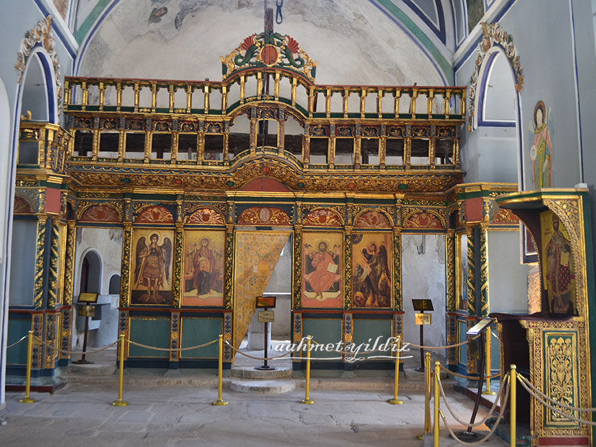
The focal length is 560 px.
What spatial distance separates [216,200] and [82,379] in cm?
412

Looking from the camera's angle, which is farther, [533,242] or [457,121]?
[457,121]

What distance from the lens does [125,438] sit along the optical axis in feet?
22.2

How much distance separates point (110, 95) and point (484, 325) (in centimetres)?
1065

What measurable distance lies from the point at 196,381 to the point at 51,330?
8.84 ft

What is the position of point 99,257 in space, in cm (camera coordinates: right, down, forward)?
(-509, 87, 1425)

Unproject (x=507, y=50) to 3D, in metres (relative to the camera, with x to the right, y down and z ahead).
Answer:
(3.12, -2.57, 8.35)

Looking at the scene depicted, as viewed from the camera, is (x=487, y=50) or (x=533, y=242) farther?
(x=487, y=50)

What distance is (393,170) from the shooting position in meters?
10.8

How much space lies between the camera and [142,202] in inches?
433

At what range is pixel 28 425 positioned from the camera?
726 centimetres

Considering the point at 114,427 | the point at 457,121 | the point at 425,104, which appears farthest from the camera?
the point at 425,104

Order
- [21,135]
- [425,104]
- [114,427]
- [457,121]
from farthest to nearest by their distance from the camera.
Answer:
[425,104], [457,121], [21,135], [114,427]

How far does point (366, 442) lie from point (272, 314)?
14.0 feet

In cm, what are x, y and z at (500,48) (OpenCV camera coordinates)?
(312, -270, 868)

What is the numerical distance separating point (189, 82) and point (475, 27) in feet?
17.4

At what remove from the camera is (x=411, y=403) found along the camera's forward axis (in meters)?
8.98

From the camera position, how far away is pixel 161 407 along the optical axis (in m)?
8.43

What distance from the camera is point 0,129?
24.5ft

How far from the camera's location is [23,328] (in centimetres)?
932

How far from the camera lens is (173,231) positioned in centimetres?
1105

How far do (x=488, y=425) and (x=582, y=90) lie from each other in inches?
160

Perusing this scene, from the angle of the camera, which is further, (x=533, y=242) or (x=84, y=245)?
(x=84, y=245)
